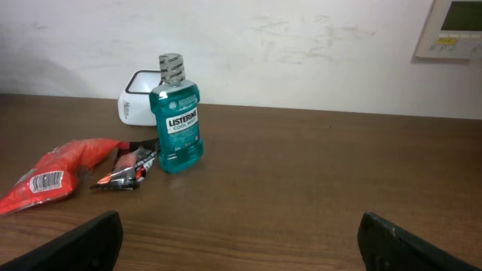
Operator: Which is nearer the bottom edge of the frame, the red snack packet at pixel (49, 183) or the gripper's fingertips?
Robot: The gripper's fingertips.
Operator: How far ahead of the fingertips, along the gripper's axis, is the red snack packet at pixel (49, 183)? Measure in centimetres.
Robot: About 16.8 centimetres.
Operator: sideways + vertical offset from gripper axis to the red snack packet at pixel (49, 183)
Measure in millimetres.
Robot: Left by 230 millimetres, down by 104 millimetres.
